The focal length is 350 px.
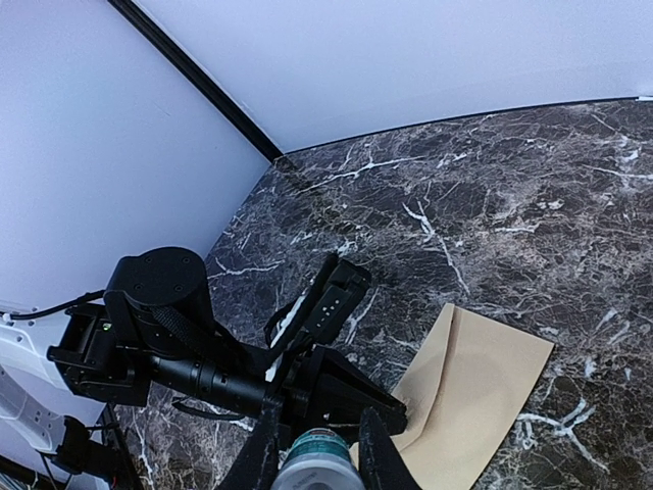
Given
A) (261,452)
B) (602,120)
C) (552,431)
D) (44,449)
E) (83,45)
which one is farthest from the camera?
(83,45)

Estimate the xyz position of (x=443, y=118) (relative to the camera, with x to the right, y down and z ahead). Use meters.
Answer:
(0.206, -0.207, 0.521)

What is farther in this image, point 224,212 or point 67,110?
point 224,212

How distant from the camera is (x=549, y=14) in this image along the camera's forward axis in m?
0.28

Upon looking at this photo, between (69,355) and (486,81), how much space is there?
1.878ft

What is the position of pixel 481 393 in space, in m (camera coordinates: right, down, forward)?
(0.127, 0.114, 0.235)

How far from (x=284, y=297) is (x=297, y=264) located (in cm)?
5.4

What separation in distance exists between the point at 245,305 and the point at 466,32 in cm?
50.5

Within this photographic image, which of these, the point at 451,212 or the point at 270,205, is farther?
the point at 270,205

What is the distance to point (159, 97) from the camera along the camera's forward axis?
0.70 metres

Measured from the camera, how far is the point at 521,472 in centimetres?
17.8

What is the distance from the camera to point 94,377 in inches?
8.68

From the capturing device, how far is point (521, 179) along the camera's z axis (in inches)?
13.07

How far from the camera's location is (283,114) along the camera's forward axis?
2.425 ft

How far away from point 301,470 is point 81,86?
31.99 inches

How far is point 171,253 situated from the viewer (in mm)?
227

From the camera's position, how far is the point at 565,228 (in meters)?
0.27

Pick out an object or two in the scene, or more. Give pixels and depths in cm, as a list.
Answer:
- white green-tipped tube (318, 464): 6.5 cm
